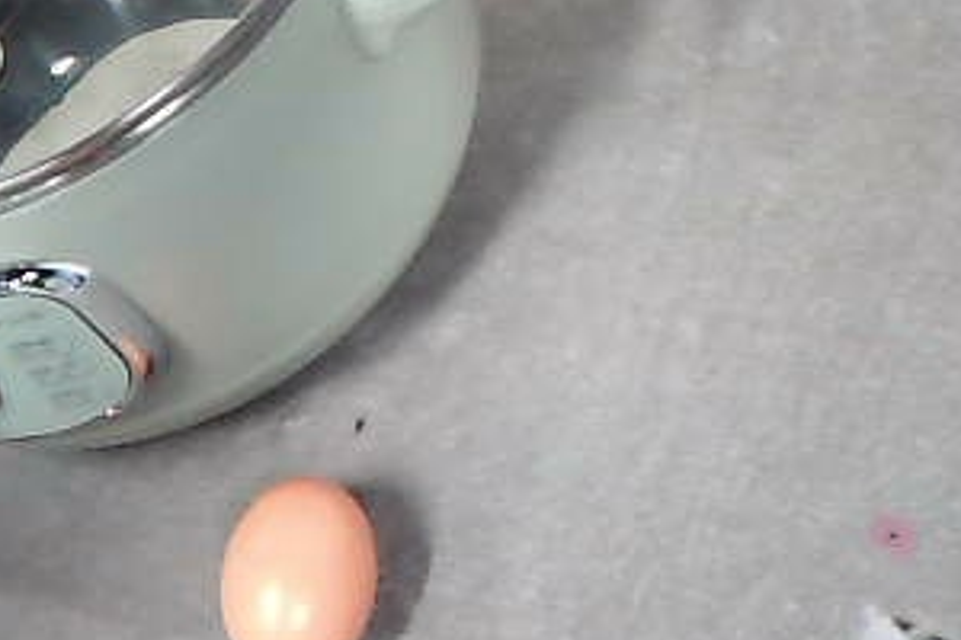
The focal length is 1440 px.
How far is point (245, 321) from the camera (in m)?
0.401
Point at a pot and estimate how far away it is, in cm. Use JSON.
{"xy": [52, 110], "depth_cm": 50.4}
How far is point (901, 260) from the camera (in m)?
0.420
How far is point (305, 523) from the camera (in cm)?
39.4
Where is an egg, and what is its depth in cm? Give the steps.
Position in the image: (302, 548)
Endpoints: (222, 580), (376, 580)
Apparent size = 376 - 222 = 154 px
Real size ≈ 4.2 cm
Distance from the camera = focal length · real size / apparent size = 1440 · 4.2 / 154 = 39.3 cm
